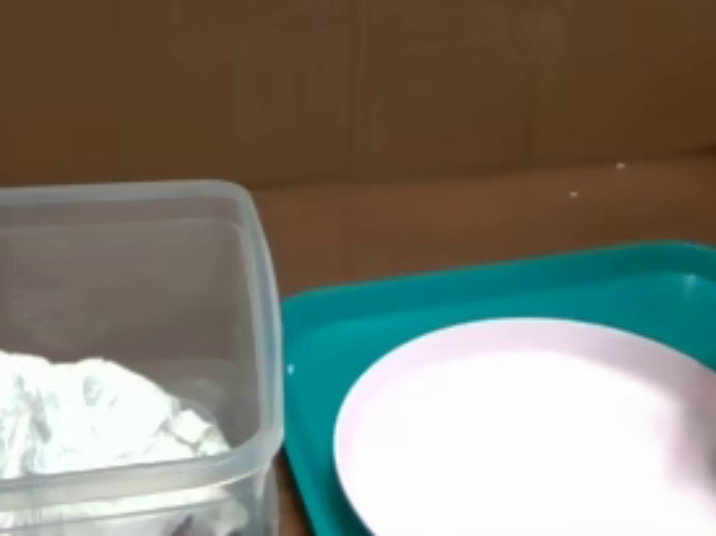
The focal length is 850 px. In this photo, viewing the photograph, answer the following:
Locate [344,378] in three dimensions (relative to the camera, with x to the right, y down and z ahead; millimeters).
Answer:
(-6, 54, 413)

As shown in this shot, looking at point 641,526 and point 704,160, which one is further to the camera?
point 704,160

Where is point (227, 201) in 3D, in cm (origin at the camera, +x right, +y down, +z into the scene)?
(-5.3, -2.7, 35.0)

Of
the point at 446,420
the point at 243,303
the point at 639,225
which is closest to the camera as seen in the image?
the point at 243,303

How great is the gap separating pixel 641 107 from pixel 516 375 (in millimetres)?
348

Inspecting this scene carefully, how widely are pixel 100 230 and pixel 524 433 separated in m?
0.20

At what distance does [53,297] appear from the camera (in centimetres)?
37.2

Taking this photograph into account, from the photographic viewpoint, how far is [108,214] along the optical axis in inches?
13.94

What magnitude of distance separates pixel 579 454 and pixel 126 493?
0.22m

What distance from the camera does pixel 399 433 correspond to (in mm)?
365

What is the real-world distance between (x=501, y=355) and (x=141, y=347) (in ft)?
0.56

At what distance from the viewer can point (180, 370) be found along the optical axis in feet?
1.31

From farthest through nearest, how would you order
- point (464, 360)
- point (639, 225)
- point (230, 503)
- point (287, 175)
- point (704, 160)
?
point (704, 160) → point (287, 175) → point (639, 225) → point (464, 360) → point (230, 503)

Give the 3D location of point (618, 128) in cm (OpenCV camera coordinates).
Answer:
(20.8, -11.1, 66.7)

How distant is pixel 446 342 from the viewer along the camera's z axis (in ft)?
1.33

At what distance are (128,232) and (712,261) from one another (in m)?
0.34

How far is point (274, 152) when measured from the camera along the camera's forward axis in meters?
0.61

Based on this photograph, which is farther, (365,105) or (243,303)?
(365,105)

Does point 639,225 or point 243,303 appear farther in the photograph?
point 639,225

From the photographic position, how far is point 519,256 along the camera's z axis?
1.757ft

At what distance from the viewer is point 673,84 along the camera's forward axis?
2.168ft

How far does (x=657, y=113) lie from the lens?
0.67 m

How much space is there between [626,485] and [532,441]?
45 mm
